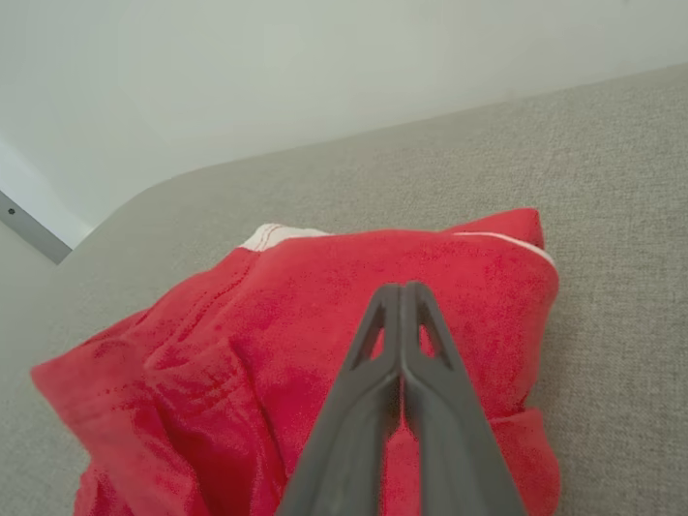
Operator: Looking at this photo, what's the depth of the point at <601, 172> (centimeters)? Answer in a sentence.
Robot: Along the camera's viewing axis, the point at <601, 172> is 20.8 cm out.
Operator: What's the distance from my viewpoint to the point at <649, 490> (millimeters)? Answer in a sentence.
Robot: From where the picture was taken, the point at <649, 490> is about 112 mm away.
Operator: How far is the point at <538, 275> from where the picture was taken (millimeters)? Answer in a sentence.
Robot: The distance from the camera to the point at <538, 275> is 136 mm.
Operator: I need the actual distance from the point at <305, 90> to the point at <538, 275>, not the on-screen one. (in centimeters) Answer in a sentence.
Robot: A string stretched from the point at <305, 90> to the point at <538, 275> would measure 50.0 cm.
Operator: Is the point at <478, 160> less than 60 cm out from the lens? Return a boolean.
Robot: true
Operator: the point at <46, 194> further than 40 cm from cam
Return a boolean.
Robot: true
